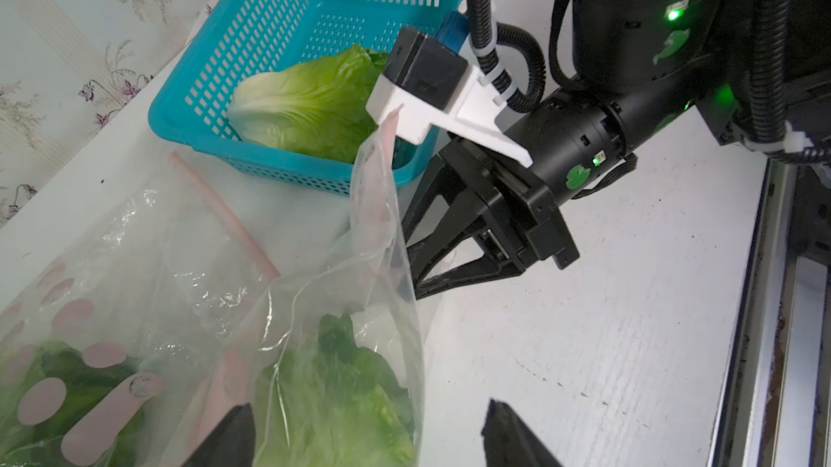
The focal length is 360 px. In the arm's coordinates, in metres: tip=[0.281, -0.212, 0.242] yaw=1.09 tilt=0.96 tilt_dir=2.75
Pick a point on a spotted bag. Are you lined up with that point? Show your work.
Spotted bag: at (111, 244)
Spot straight below the gripper: (406, 423)
Error right in the picture ≈ -0.313 m
Error up in the picture ≈ 0.161 m
Picture right, in the arm's axes = (cos(yaw), sin(yaw)) = (cos(1.09), sin(1.09)) = (0.462, 0.887)
Picture up, in the arm's axes = (-sin(yaw), cos(yaw)) = (-0.887, 0.462)
Move = error right * picture right + error up * picture up = -0.313 * (0.462, 0.887) + 0.161 * (-0.887, 0.462) = (-0.287, -0.203) m
Goal = tip + move = (0.281, -0.212) + (-0.287, -0.203) = (-0.006, -0.415) m
Length of the move = sqrt((-0.287)^2 + (-0.203)^2) = 0.352 m
Lined up (within 0.02 m)? 0.352 >= 0.02, so no
